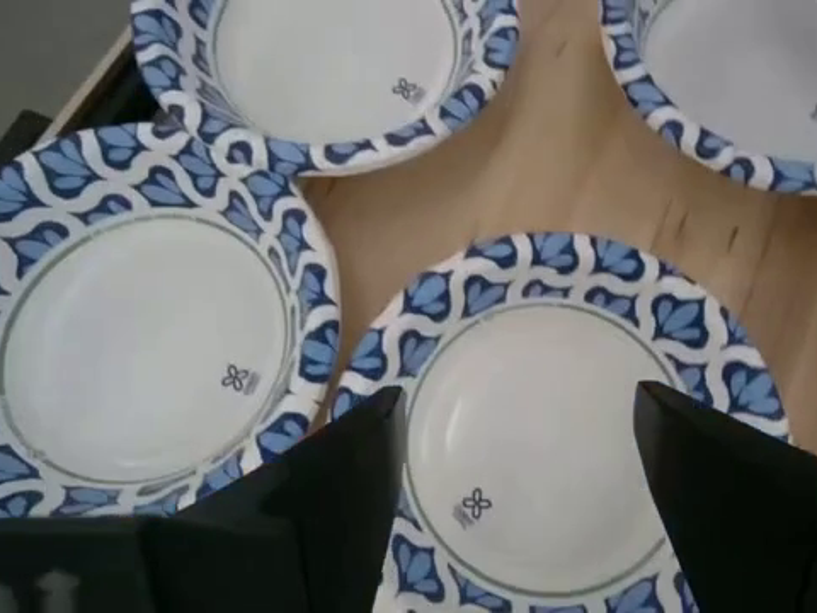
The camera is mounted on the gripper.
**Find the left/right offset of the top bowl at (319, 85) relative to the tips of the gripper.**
left: 9.2 cm

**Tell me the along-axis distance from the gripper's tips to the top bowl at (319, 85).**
about 23.0 cm

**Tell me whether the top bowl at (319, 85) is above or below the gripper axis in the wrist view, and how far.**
up: 7.0 cm

